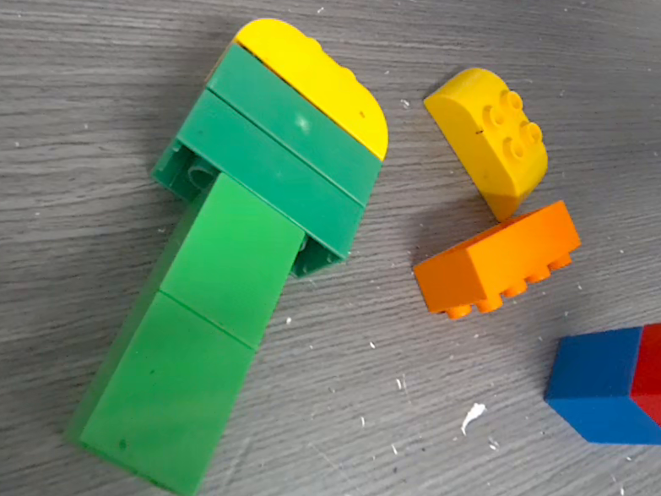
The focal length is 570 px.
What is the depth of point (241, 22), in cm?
22.2
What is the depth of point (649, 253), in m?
0.31
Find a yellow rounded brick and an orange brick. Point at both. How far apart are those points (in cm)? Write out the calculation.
Yellow rounded brick: pixel (485, 126), depth ≈ 24.1 cm
Orange brick: pixel (485, 270), depth ≈ 20.3 cm
Difference across the image ≈ 5.7 cm
Depth difference = 24.1 - 20.3 = 3.8 cm
Straight-line distance = √(difference across the image² + depth difference²) = √(5.7² + 3.8²) = 6.9 cm
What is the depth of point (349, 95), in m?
0.19
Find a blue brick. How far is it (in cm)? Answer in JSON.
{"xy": [592, 376], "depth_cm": 23.2}
